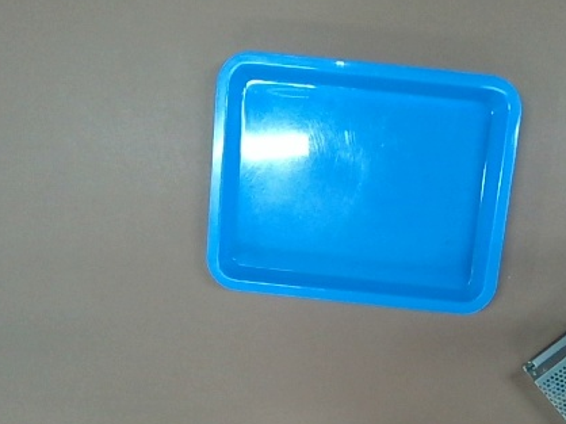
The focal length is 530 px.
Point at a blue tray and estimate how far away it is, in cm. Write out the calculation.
Location: (360, 174)
Opposite edges: (213, 168), (508, 197)
Apparent span = sqrt((508 - 213)^2 + (197 - 168)^2) = 296 px
True span: about 33.1 cm
Depth = focal length * true span / apparent span = 530 * 33.1 / 296 = 59.3 cm
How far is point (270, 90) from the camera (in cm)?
59.6
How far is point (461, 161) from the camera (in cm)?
60.7
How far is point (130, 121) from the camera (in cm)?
60.5
